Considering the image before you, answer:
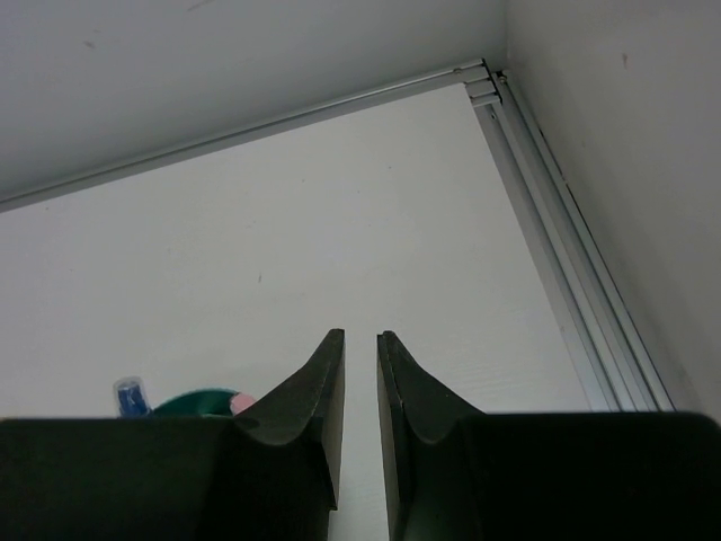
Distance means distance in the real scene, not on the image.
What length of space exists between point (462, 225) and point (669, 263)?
186mm

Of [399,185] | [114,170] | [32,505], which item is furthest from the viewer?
[114,170]

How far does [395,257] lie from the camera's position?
1.462ft

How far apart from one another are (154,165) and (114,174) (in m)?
0.072

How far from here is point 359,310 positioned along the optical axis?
42.6cm

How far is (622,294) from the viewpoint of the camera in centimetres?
39.7

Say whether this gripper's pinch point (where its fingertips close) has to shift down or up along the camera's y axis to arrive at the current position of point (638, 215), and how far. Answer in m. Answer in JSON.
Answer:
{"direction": "up", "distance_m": 0.068}

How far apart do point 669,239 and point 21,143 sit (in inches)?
30.79

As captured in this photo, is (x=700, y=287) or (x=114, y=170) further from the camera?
(x=114, y=170)

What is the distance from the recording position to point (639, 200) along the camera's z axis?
0.329 meters

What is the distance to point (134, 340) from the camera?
467 mm

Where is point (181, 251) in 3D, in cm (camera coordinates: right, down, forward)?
(-21.7, -2.8, 51.4)

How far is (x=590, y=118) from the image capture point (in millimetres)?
378

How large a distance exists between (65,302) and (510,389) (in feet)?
1.643

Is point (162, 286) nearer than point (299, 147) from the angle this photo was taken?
Yes

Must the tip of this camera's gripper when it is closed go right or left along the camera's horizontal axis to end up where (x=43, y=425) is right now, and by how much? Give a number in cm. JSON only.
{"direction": "left", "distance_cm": 2.2}

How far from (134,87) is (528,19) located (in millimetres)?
487

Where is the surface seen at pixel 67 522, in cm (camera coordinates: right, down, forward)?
(-2.0, 1.6, 2.9)

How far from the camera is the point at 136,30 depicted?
51.5cm

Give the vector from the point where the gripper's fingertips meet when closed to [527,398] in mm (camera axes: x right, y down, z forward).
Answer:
(130, 77, 205)

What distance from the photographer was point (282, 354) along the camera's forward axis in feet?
1.386

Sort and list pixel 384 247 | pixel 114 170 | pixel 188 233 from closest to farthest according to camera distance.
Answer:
1. pixel 384 247
2. pixel 188 233
3. pixel 114 170

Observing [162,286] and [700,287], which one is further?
[162,286]

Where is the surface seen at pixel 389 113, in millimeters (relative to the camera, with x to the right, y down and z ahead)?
(25, -202, 549)

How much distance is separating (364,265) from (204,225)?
211 mm

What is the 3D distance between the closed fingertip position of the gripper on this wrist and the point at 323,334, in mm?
278

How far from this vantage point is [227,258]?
0.494 m
